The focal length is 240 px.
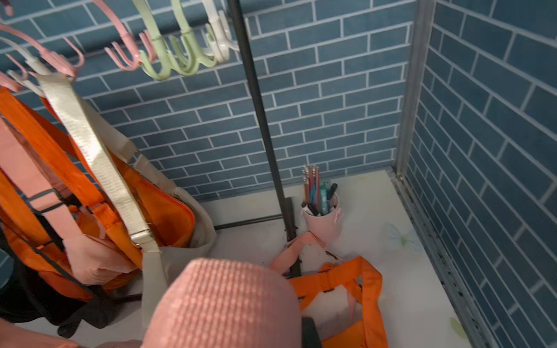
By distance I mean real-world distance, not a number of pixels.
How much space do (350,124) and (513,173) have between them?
412mm

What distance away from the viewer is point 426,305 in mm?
461

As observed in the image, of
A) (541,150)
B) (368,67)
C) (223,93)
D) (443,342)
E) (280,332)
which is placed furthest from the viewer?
(223,93)

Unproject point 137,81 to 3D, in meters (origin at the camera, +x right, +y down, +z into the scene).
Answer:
(-0.356, -0.217, 0.642)

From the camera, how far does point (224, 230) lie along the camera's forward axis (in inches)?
28.69

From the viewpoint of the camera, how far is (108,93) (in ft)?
2.170

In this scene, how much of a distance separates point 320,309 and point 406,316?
180mm

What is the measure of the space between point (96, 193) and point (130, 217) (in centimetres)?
8.1

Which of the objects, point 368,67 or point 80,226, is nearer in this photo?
point 80,226

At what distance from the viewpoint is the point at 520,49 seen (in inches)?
13.23

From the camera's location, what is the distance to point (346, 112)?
0.686m

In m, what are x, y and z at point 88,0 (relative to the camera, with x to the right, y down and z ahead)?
(-0.389, -0.330, 0.539)

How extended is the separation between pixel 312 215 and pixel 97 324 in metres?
0.574

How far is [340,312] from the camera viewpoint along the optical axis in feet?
1.605

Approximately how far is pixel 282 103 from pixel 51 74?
45.5cm

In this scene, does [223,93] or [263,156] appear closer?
[223,93]

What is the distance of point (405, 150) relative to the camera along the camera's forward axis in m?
0.723

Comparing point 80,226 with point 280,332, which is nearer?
point 280,332

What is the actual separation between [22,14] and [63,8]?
89 mm

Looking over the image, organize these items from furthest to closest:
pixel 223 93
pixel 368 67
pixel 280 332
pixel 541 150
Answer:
pixel 223 93 → pixel 368 67 → pixel 541 150 → pixel 280 332

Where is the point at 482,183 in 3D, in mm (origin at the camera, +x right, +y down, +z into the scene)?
(397, 17, 433)

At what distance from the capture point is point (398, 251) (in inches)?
22.10

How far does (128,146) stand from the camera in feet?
1.618
